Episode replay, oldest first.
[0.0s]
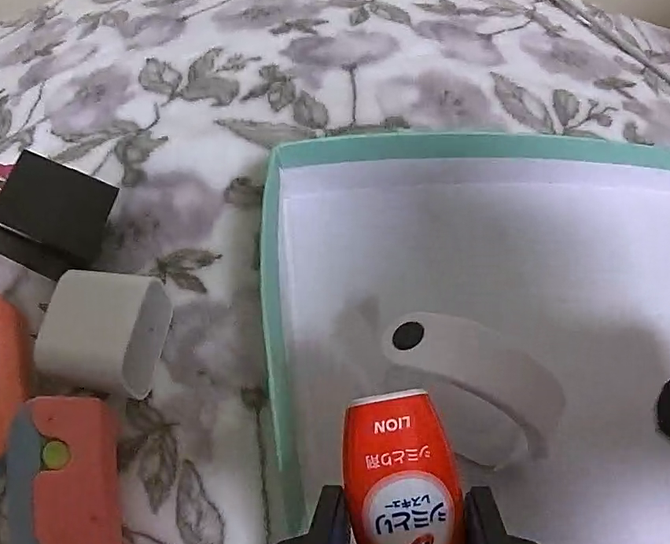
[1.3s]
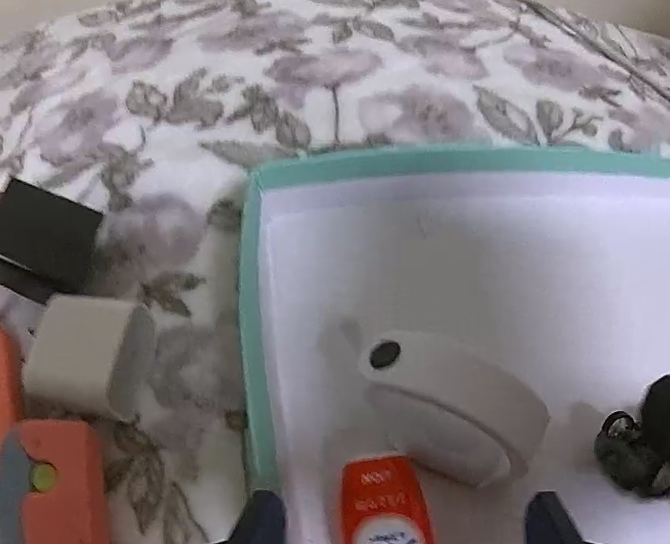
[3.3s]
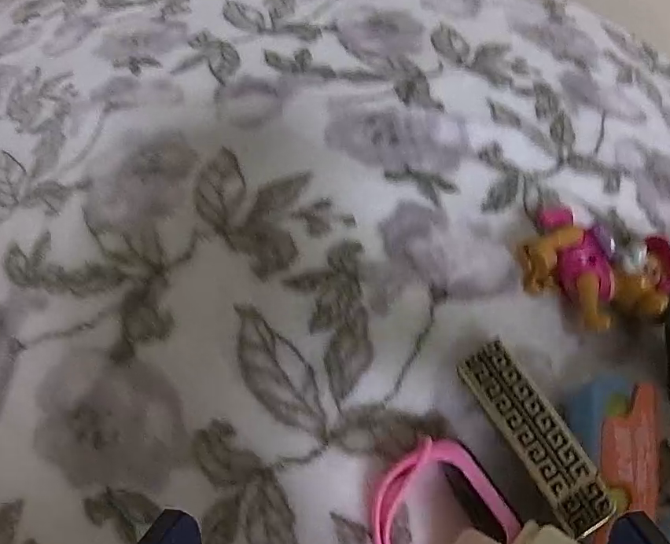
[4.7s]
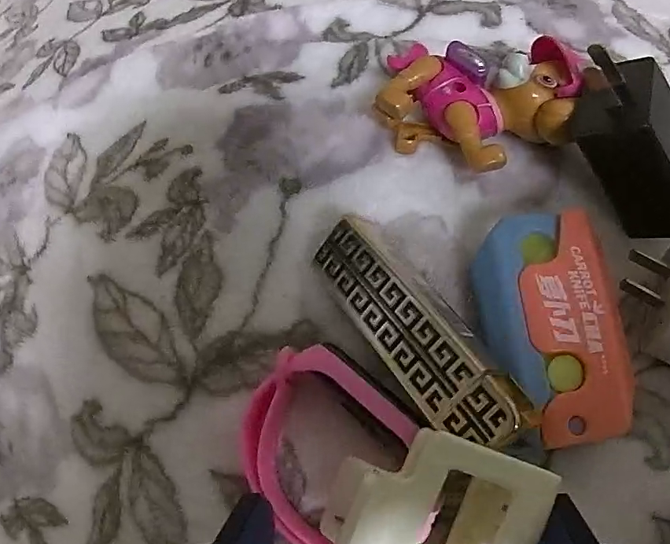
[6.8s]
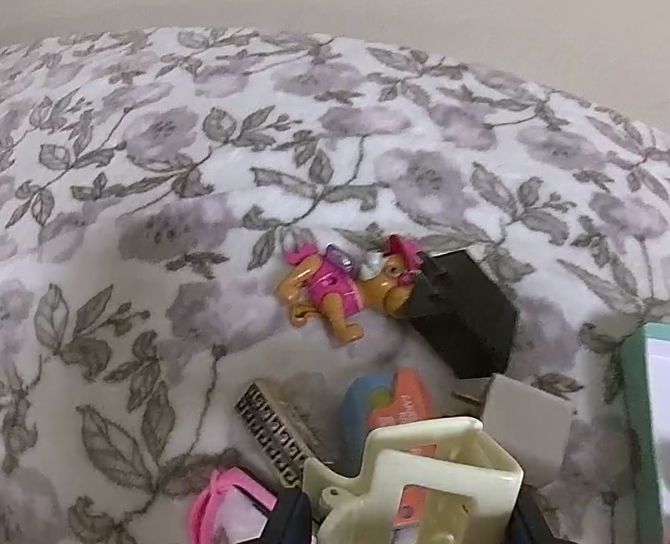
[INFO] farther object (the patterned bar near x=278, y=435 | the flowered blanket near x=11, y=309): the flowered blanket
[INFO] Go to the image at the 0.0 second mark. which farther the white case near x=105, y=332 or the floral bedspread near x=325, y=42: the floral bedspread
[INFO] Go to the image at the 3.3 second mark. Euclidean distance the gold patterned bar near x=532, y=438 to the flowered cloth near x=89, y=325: 0.182 meters
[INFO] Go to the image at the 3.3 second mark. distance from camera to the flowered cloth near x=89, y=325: 0.189 meters
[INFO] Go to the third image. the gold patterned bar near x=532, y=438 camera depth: 0.146 meters
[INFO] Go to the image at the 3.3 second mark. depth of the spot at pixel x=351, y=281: 0.201 meters
